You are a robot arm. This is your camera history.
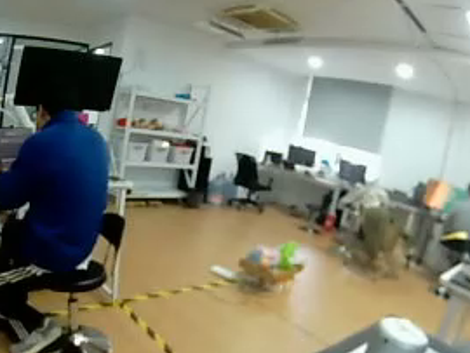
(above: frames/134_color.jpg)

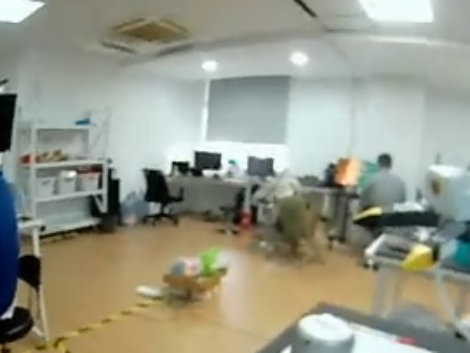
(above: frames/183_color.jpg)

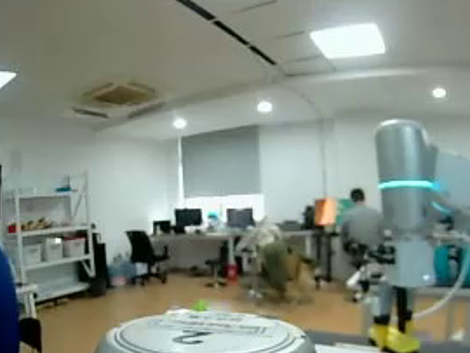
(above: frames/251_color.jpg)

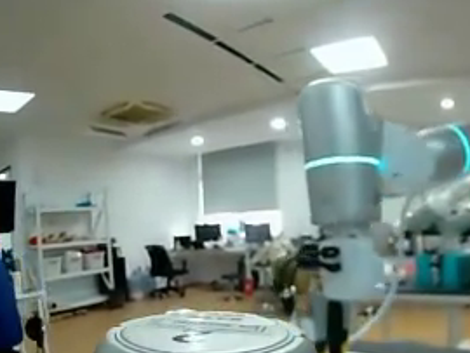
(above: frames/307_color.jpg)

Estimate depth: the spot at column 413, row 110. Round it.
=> I'd say 4.4m.
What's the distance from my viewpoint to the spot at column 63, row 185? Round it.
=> It's 4.9m away.
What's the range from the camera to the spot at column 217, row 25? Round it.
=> Roughly 2.8m.
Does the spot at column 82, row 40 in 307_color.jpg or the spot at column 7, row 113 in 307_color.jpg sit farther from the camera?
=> the spot at column 7, row 113 in 307_color.jpg
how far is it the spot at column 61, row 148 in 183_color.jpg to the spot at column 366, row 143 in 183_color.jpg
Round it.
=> Roughly 4.1m in a straight line.
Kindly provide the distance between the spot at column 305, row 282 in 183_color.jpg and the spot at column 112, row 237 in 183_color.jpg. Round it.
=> Looks like 2.5m.
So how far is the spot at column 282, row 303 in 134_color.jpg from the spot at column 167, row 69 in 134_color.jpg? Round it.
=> Roughly 3.7m in a straight line.
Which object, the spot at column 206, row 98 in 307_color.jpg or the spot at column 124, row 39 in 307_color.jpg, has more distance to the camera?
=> Probably the spot at column 206, row 98 in 307_color.jpg.
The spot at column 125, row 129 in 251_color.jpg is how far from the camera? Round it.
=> It's about 5.5m away.
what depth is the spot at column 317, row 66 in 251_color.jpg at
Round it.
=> Around 3.9m.
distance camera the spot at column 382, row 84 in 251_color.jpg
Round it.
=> Roughly 4.1m from the viewpoint.
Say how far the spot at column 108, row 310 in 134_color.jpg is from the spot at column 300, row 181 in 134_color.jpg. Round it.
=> ~4.4m
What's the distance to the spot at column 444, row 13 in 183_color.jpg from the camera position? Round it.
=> The depth is 2.7m.
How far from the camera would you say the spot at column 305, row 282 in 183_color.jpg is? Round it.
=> Estimated at 3.3m.
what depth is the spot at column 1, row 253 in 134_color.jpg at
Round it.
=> Around 1.3m.
